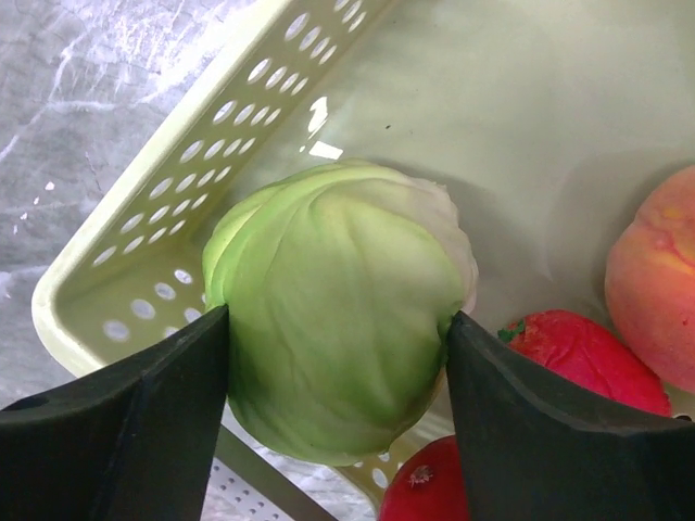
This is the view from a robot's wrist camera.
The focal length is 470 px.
What's the depth to the green cabbage? Use a full sentence.
Answer: The green cabbage lies at roughly 12.0 cm from the camera.
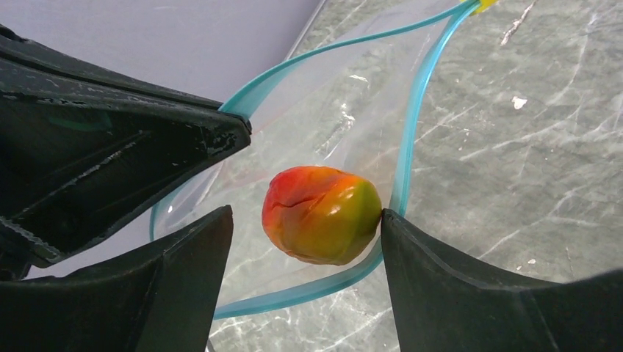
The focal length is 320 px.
What's the depth to the orange-red toy mango? Use a full sentence.
Answer: The orange-red toy mango lies at roughly 13.7 cm from the camera.
